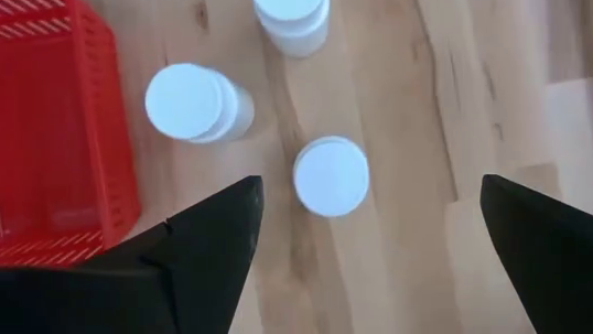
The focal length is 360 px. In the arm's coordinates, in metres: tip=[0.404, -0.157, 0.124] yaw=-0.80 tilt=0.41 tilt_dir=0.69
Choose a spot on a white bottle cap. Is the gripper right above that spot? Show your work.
White bottle cap: pixel (331, 169)
Going straight down, the gripper lands at: (364, 177)
Offset right in the picture ≈ -0.016 m
Offset up in the picture ≈ 0.005 m
Picture right, in the arm's axes = (cos(yaw), sin(yaw)) = (cos(-0.80), sin(-0.80)) = (0.697, -0.717)
Picture up, in the arm's axes = (-sin(yaw), cos(yaw)) = (0.717, 0.697)
Move = offset right * picture right + offset up * picture up = -0.016 * (0.697, -0.717) + 0.005 * (0.717, 0.697) = (-0.008, 0.015) m
New position = tip + move = (0.404, -0.157) + (-0.008, 0.015) = (0.396, -0.142) m
Length of the move = sqrt((-0.008)^2 + 0.015^2) = 0.017 m
Lined up (within 0.02 m)? 0.017 < 0.02, so yes
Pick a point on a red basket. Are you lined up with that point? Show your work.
Red basket: pixel (68, 208)
Going straight down, the gripper lands at: (364, 177)
Offset right in the picture ≈ -0.188 m
Offset up in the picture ≈ -0.025 m
Picture right, in the arm's axes = (cos(yaw), sin(yaw)) = (cos(-0.80), sin(-0.80)) = (0.697, -0.717)
Picture up, in the arm's axes = (-sin(yaw), cos(yaw)) = (0.717, 0.697)
Move = offset right * picture right + offset up * picture up = -0.188 * (0.697, -0.717) + (-0.025) * (0.717, 0.697) = (-0.149, 0.117) m
New position = tip + move = (0.404, -0.157) + (-0.149, 0.117) = (0.255, -0.040) m
Length of the move = sqrt((-0.149)^2 + 0.117^2) = 0.189 m
Lined up (within 0.02 m)? 0.189 >= 0.02, so no
